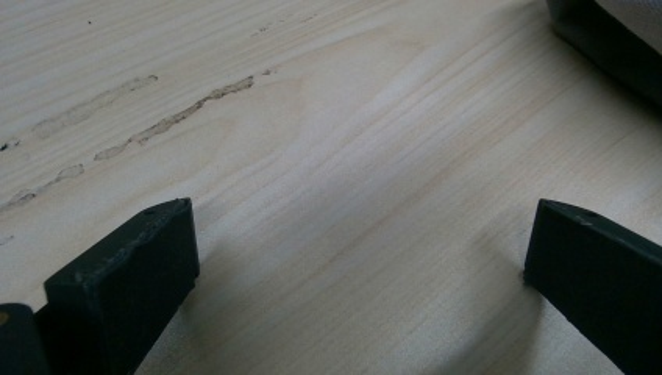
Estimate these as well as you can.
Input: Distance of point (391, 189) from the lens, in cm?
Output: 11.3 cm.
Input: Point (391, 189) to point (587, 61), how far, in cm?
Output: 10.6 cm.
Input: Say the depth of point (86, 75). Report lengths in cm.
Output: 13.3 cm.
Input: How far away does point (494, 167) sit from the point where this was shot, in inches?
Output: 4.6 in.
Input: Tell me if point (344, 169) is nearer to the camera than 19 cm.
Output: Yes.
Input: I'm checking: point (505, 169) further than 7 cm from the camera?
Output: Yes.
